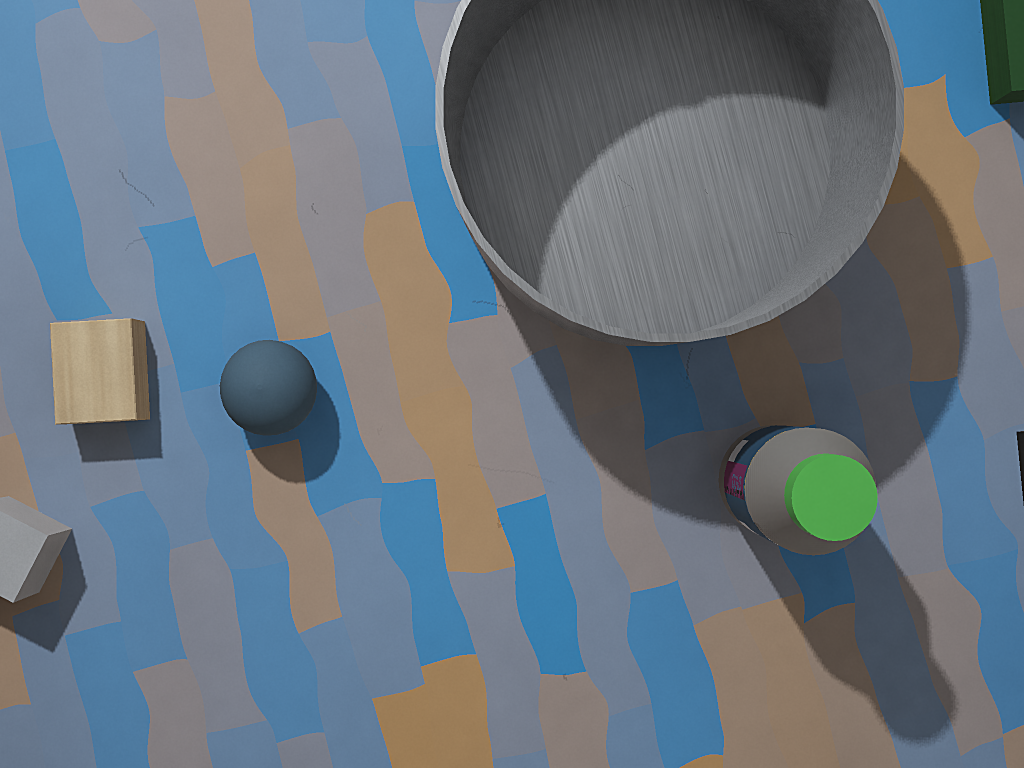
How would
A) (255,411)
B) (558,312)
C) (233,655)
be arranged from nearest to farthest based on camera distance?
(558,312), (255,411), (233,655)

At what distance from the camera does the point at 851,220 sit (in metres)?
0.516

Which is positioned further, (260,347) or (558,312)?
(260,347)

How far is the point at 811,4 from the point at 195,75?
0.854ft

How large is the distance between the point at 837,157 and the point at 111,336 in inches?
12.27

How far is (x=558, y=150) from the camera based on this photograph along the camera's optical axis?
1.908 feet

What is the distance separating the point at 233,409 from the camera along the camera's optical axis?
551 mm

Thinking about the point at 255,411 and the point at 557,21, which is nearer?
the point at 255,411

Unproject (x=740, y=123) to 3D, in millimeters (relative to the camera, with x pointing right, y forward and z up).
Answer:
(98, 582, 112)

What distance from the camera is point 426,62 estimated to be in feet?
1.923

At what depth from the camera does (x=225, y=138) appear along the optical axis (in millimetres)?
586

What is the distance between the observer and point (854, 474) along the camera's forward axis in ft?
1.554

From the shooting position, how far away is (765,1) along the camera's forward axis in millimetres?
571

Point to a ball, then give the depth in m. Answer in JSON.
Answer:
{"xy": [268, 387], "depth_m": 0.545}

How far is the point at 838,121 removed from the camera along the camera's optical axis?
56.6cm

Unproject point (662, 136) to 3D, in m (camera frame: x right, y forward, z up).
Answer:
(0.064, 0.582, 0.106)

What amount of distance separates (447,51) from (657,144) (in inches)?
4.96

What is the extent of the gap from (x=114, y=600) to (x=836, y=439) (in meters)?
0.310

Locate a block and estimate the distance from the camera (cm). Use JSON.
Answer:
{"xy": [99, 371], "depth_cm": 56.2}
